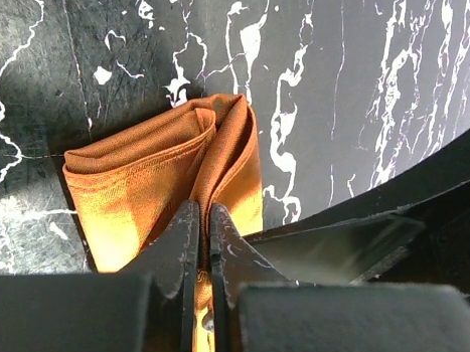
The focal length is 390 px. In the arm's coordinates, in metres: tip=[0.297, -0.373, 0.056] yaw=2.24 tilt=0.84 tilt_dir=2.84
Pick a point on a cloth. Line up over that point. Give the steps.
Cloth: at (194, 152)
Spot straight below the gripper: (207, 212)
Gap right in the picture ~ 0.008 m (measured in the arm's xy plane; from this camera angle, the point appears left of the landing spot)
Gap up in the picture ~ 0.017 m
Picture right, in the arm's axes = (cos(yaw), sin(yaw)) = (cos(2.24), sin(2.24)) = (-0.620, 0.784)
Picture up, in the arm's axes = (-sin(yaw), cos(yaw)) = (-0.784, -0.620)
Move = gap right * picture right + gap up * picture up = 0.008 * (-0.620, 0.784) + 0.017 * (-0.784, -0.620) = (-0.018, -0.004) m
Target = tip + move = (0.297, -0.373) + (-0.018, -0.004) = (0.279, -0.377) m
Length of the move = sqrt((-0.018)**2 + (-0.004)**2) = 0.018 m
Already lined up (within 0.02 m)? 0.018 < 0.02, so yes
